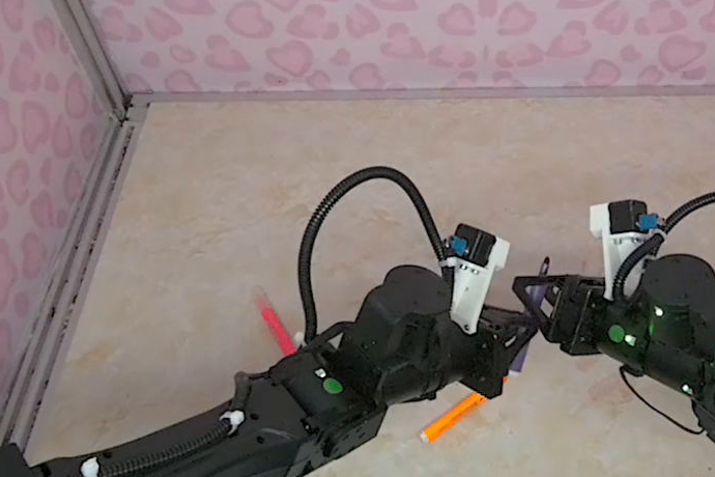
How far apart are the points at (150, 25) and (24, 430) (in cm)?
58.0
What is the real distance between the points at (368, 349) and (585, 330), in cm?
20.7
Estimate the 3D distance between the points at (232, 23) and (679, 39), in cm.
68.1
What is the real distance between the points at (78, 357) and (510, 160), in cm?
63.4
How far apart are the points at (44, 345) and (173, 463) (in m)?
0.621
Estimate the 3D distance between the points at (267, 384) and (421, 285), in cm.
13.8
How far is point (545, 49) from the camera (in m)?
1.211
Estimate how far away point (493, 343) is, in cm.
67.9
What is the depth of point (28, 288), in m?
1.037
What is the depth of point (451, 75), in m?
1.245
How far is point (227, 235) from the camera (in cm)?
107.2
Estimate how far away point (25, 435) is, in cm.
91.2
